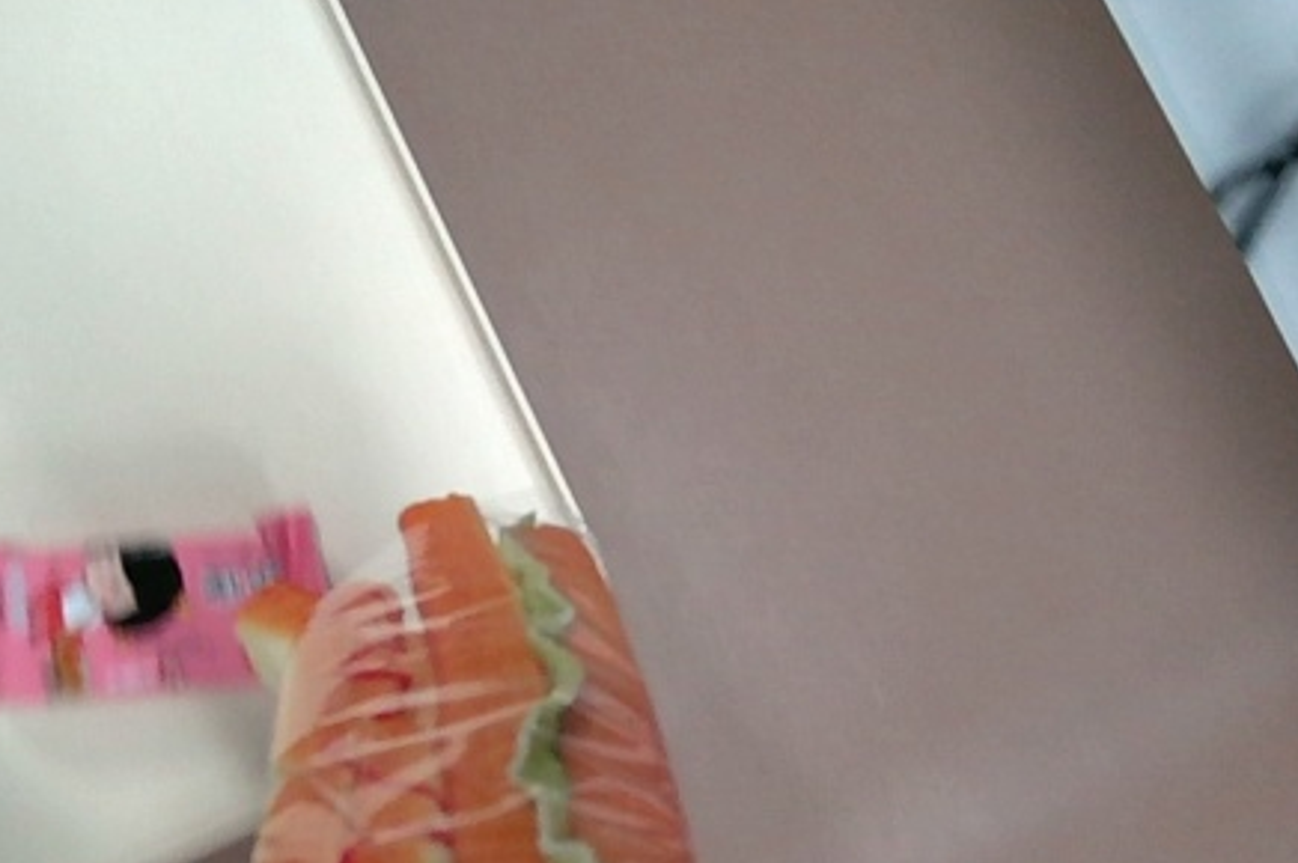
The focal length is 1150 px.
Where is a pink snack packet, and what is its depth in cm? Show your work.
Pixel: (132, 614)
Edge pixels: (134, 540), (149, 691)
Apparent span = √((149 − 134)² + (691 − 540)²) = 152 px
Real span ≈ 4.8 cm
Depth = focal length × real span / apparent span = 1150 × 4.8 / 152 = 36.3 cm
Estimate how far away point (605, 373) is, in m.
0.404
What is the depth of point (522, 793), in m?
0.108
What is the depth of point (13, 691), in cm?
36.1
